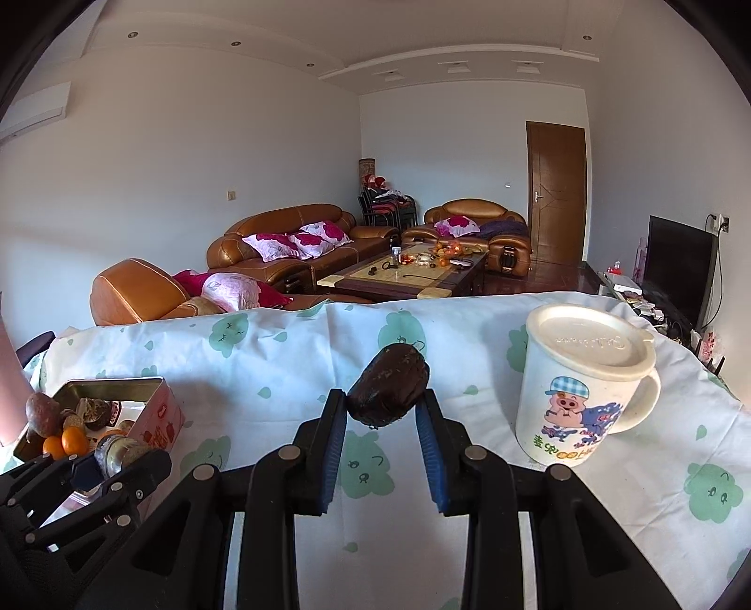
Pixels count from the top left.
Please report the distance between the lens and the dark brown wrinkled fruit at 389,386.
~107 mm.

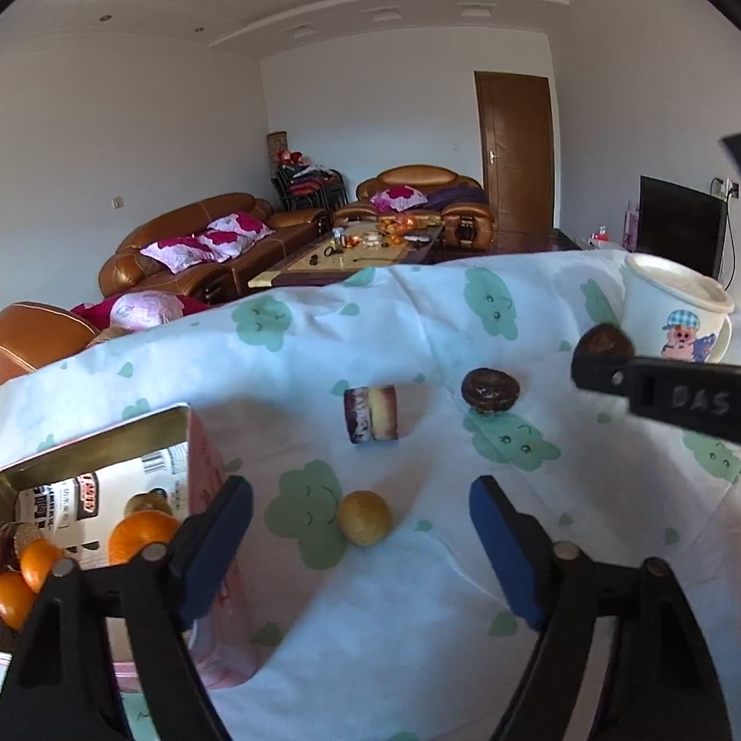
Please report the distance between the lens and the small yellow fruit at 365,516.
~150 mm.

